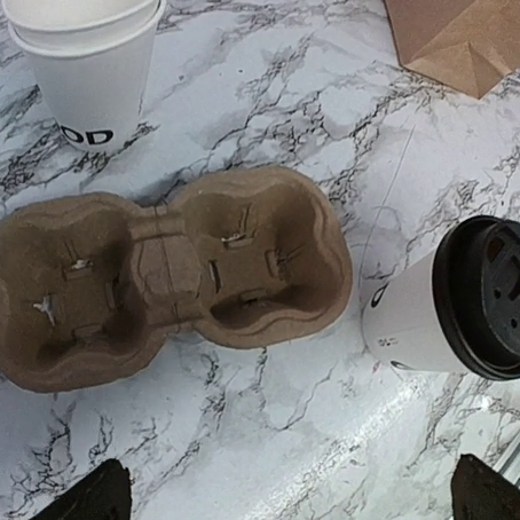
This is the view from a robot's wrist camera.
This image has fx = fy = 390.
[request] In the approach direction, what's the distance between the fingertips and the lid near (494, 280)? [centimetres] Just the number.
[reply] 9
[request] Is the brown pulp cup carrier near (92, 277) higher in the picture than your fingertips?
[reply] yes
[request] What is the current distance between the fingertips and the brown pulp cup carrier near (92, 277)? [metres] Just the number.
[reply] 0.19
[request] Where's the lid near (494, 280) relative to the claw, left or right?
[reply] right
